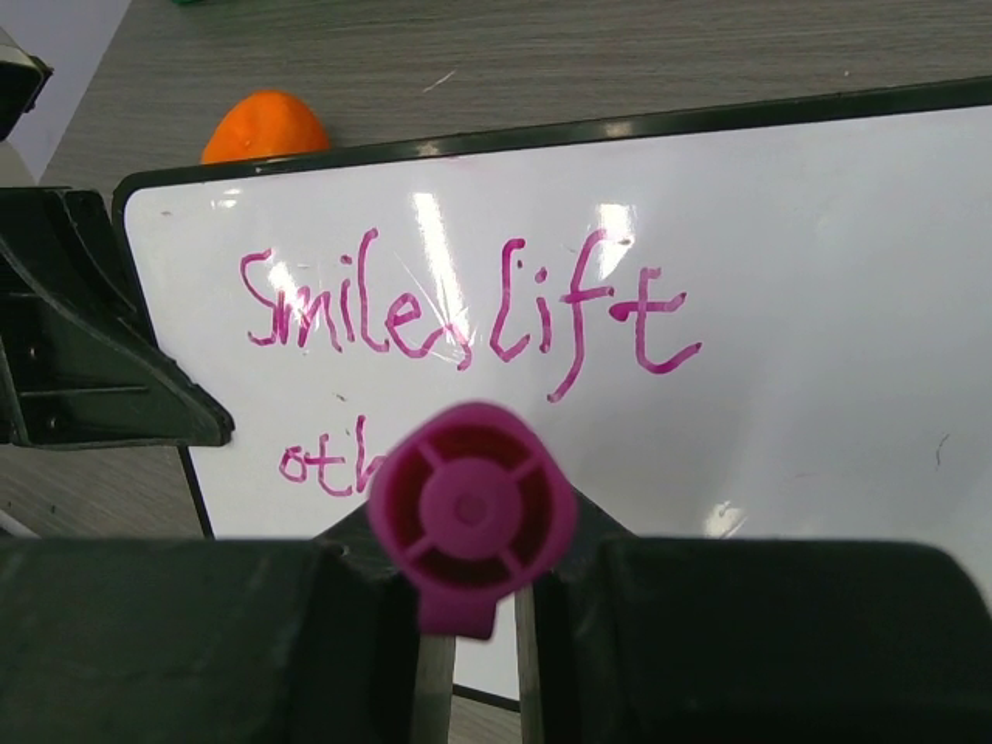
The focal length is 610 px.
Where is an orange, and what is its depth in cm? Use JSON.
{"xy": [270, 124], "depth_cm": 36.4}
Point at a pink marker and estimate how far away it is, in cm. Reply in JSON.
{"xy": [473, 512], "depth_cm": 6.2}
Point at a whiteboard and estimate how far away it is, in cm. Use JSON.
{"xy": [732, 316], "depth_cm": 15.5}
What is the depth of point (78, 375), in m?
0.241
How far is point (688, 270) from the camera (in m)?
0.155
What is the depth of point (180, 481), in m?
0.383
